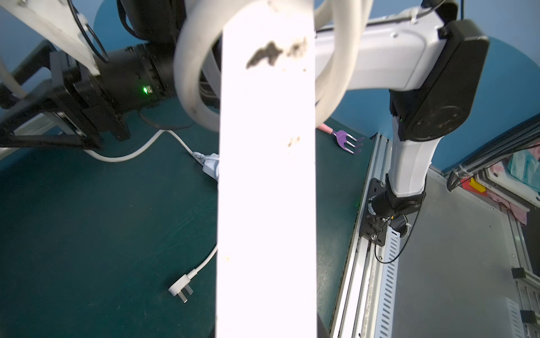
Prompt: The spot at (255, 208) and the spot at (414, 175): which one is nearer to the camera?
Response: spot at (255, 208)

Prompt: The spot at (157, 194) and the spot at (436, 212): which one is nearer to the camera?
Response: spot at (157, 194)

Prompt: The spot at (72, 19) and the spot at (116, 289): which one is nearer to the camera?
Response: spot at (72, 19)

